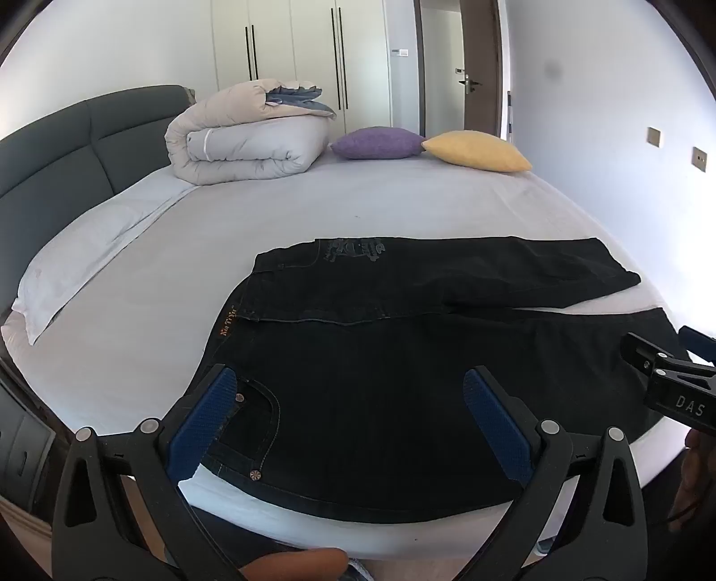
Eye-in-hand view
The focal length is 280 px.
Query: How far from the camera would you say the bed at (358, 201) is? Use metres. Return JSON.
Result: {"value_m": 0.719}
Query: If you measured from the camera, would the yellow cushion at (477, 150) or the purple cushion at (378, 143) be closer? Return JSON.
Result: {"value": "yellow cushion"}
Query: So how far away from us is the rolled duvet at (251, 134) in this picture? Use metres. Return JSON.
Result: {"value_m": 0.958}
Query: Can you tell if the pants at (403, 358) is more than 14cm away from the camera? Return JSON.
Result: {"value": true}
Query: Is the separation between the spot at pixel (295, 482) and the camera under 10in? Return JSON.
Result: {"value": true}
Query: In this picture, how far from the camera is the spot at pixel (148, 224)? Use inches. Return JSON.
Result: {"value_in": 32.4}
